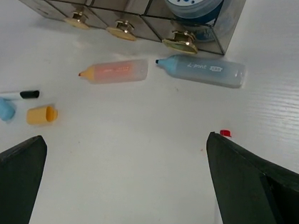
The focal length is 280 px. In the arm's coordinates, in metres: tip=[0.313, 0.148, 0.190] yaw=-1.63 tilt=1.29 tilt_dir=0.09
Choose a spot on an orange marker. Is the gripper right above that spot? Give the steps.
Orange marker: pixel (115, 71)
Where the gripper would land: (208, 176)
Offset right in the image: about -0.099 m
Offset up in the image: about 0.135 m
Image right, in the arm's axes = (cos(yaw), sin(yaw)) = (cos(-1.63), sin(-1.63)) = (-0.059, -0.998)
Image up, in the arm's axes = (-sin(yaw), cos(yaw)) = (0.998, -0.059)
Move = offset right * image right + offset up * image up = -0.099 * (-0.059, -0.998) + 0.135 * (0.998, -0.059) = (0.141, 0.091) m
New position = tip + move = (0.313, 0.148) + (0.141, 0.091) = (0.454, 0.239) m
Distance to move = sqrt(0.141^2 + 0.091^2) = 0.168 m
Lined up (within 0.02 m)? 0.168 >= 0.02, so no
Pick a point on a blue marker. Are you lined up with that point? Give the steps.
Blue marker: pixel (202, 69)
Where the gripper would land: (208, 176)
Offset right in the image: about 0.011 m, after correcting for the viewing angle (in raw pixels, the point is left of the landing spot)
Offset up in the image: about 0.110 m
Image right, in the arm's axes = (cos(yaw), sin(yaw)) = (cos(-1.63), sin(-1.63)) = (-0.059, -0.998)
Image up, in the arm's axes = (-sin(yaw), cos(yaw)) = (0.998, -0.059)
Move = offset right * image right + offset up * image up = 0.011 * (-0.059, -0.998) + 0.110 * (0.998, -0.059) = (0.109, -0.017) m
New position = tip + move = (0.313, 0.148) + (0.109, -0.017) = (0.422, 0.131) m
Distance to move = sqrt(0.109^2 + (-0.017)^2) = 0.110 m
Lined up (within 0.02 m)? 0.110 >= 0.02, so no
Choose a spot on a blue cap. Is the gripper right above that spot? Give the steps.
Blue cap: pixel (3, 109)
Where the gripper would land: (208, 176)
Offset right in the image: about -0.301 m
Offset up in the image: about 0.119 m
Image right, in the arm's axes = (cos(yaw), sin(yaw)) = (cos(-1.63), sin(-1.63)) = (-0.059, -0.998)
Image up, in the arm's axes = (-sin(yaw), cos(yaw)) = (0.998, -0.059)
Move = offset right * image right + offset up * image up = -0.301 * (-0.059, -0.998) + 0.119 * (0.998, -0.059) = (0.137, 0.293) m
New position = tip + move = (0.313, 0.148) + (0.137, 0.293) = (0.450, 0.441) m
Distance to move = sqrt(0.137^2 + 0.293^2) = 0.323 m
Lined up (within 0.02 m)? 0.323 >= 0.02, so no
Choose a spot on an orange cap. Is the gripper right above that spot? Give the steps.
Orange cap: pixel (41, 115)
Where the gripper would land: (208, 176)
Offset right in the image: about -0.218 m
Offset up in the image: about 0.096 m
Image right, in the arm's axes = (cos(yaw), sin(yaw)) = (cos(-1.63), sin(-1.63)) = (-0.059, -0.998)
Image up, in the arm's axes = (-sin(yaw), cos(yaw)) = (0.998, -0.059)
Move = offset right * image right + offset up * image up = -0.218 * (-0.059, -0.998) + 0.096 * (0.998, -0.059) = (0.109, 0.212) m
New position = tip + move = (0.313, 0.148) + (0.109, 0.212) = (0.422, 0.360) m
Distance to move = sqrt(0.109^2 + 0.212^2) = 0.238 m
Lined up (within 0.02 m)? 0.238 >= 0.02, so no
